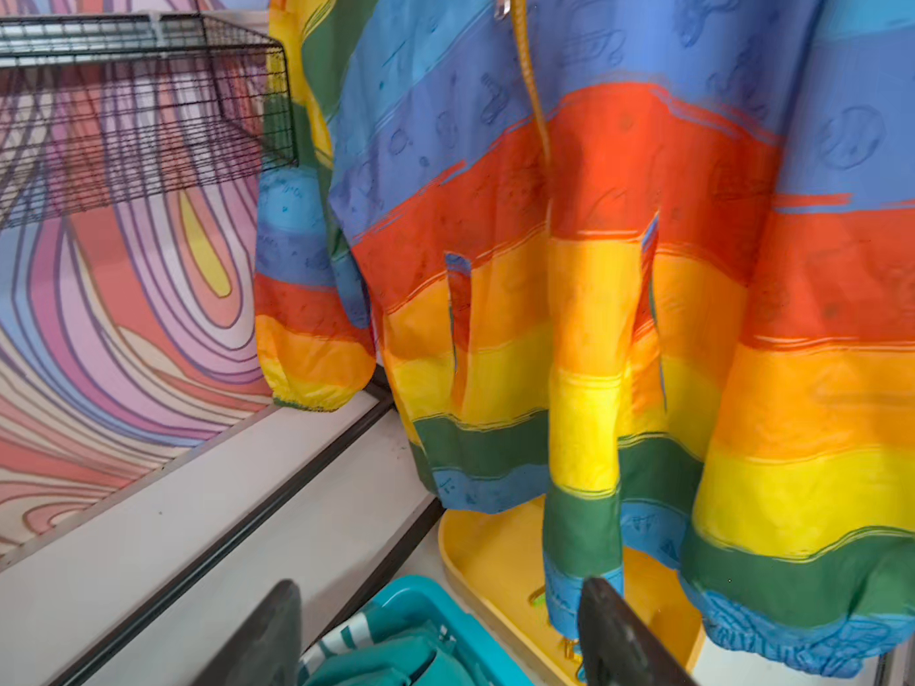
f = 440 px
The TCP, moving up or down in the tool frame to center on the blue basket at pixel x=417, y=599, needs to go 25.3 centimeters down.
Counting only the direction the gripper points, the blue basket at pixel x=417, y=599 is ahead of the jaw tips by 18.5 centimeters.
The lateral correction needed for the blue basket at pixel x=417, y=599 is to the left.
